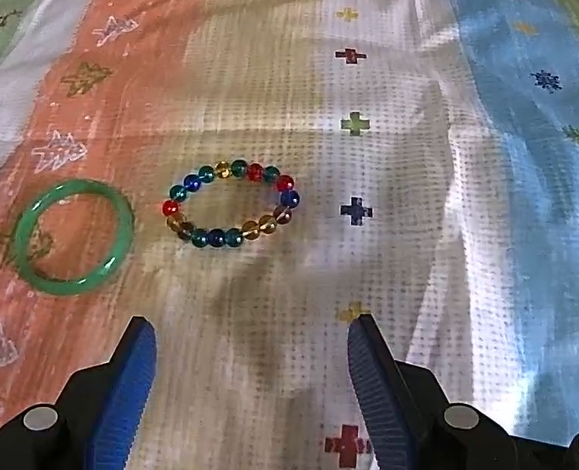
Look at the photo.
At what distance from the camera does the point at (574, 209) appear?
Approximately 22.2 cm.
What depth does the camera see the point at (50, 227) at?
Approximately 24.5 cm.
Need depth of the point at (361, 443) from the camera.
Approximately 18.0 cm.
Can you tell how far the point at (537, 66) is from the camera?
Approximately 28.2 cm.
